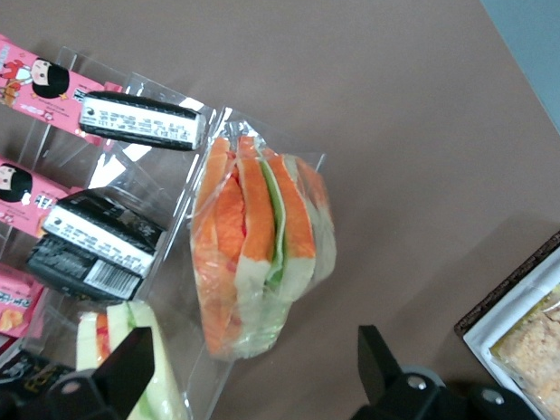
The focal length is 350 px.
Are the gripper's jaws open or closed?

They are open.

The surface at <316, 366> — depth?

427 mm.

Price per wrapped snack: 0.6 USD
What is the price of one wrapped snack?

One wrapped snack costs 0.6 USD.

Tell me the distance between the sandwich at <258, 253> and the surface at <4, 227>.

352 mm.

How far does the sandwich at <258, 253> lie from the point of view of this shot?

136 mm.

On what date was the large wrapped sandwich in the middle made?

I can't tell from the photo when the sandwich was made.

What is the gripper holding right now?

It isn't holding anything.

